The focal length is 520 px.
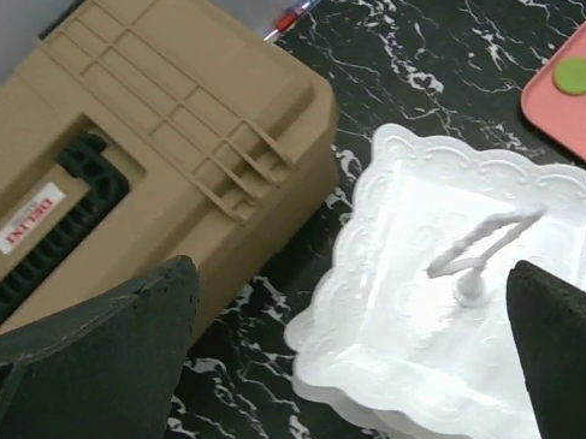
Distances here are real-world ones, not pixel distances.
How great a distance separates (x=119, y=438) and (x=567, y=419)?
0.297 ft

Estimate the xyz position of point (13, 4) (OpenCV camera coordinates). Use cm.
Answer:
(-23.1, -18.1, 46.0)

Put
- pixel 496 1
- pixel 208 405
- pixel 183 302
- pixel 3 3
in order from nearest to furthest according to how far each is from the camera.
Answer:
pixel 183 302, pixel 3 3, pixel 208 405, pixel 496 1

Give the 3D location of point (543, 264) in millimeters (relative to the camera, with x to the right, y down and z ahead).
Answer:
(125, 22, 245)

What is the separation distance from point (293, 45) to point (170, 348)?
56.1 cm

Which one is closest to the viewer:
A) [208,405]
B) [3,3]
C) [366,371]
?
[366,371]

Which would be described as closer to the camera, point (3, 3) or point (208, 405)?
point (3, 3)

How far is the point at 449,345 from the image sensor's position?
0.830ft

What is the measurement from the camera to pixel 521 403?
23.3 cm

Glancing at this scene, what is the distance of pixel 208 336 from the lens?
0.557m

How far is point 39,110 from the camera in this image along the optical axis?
41.2 cm

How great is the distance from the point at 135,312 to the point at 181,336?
31 mm

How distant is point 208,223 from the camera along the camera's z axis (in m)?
0.382

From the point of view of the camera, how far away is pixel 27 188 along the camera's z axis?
1.343 ft

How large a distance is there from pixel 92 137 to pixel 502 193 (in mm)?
293

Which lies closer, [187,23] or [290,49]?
[187,23]

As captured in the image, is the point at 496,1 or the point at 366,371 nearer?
the point at 366,371

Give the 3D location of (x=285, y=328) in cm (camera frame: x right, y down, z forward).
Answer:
(-0.5, 11.1, 53.8)

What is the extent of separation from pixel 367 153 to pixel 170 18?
252 mm

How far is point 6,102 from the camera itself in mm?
422

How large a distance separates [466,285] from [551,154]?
33.8 cm

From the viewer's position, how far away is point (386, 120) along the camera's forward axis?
0.577m

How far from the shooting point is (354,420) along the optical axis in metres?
0.472
